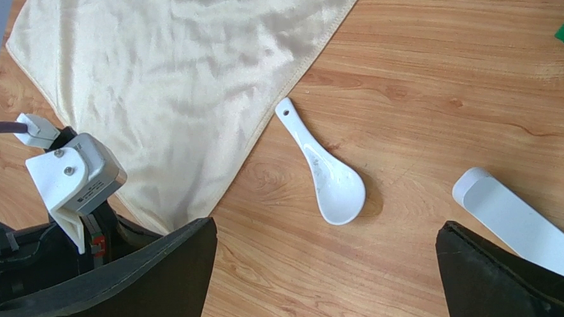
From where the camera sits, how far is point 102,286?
89 millimetres

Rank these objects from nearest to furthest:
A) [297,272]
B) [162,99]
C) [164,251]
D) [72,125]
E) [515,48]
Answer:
[164,251]
[515,48]
[297,272]
[162,99]
[72,125]

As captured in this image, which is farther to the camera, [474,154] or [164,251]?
[474,154]

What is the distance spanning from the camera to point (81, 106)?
21.78 inches

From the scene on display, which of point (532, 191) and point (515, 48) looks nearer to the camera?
point (532, 191)

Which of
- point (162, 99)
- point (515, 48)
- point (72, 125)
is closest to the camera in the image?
point (515, 48)

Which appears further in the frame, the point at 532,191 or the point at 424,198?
the point at 424,198

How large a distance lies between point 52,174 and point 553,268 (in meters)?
0.320

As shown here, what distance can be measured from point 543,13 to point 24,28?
68.1 cm

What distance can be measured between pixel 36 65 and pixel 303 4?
0.431m

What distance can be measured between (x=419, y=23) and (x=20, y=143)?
0.565m

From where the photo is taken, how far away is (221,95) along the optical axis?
431mm

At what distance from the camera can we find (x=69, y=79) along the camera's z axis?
57.5 cm

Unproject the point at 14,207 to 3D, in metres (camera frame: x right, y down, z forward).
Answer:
(-0.367, 0.069, 0.602)

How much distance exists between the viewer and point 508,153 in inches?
10.96

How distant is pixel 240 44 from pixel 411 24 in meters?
0.174

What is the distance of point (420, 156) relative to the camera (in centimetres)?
31.2

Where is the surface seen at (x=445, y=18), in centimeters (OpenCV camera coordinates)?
(13.0, -11.1, 31.8)

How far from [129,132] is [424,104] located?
0.340 m

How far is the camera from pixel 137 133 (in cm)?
49.0

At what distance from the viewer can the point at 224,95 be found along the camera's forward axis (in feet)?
1.404

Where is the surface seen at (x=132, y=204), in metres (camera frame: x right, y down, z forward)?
(-0.166, 0.053, 0.477)

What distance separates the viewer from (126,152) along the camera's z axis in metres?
0.495
